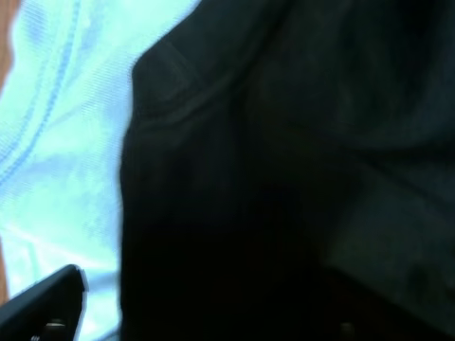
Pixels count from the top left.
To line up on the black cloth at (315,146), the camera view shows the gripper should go up.
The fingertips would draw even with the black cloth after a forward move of 2.3 centimetres.
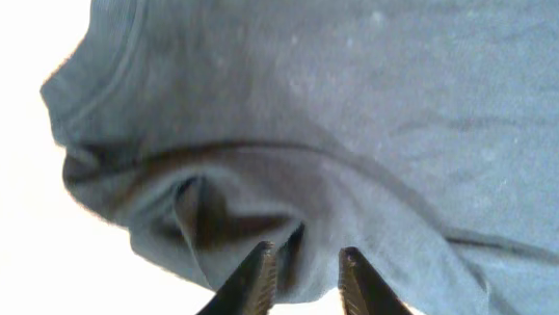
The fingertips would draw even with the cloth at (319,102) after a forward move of 10.6 centimetres.
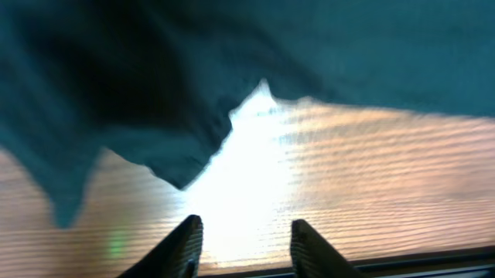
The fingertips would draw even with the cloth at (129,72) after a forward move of 5.6 centimetres.
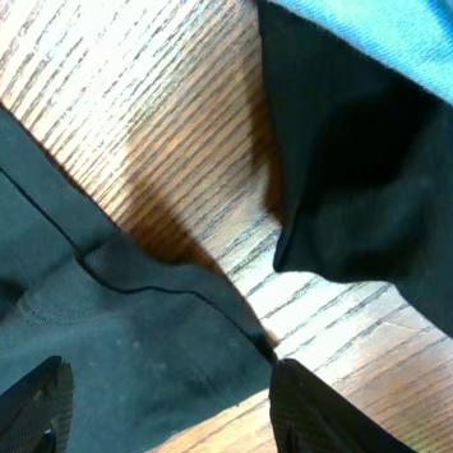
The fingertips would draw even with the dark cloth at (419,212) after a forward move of 1.9 centimetres.
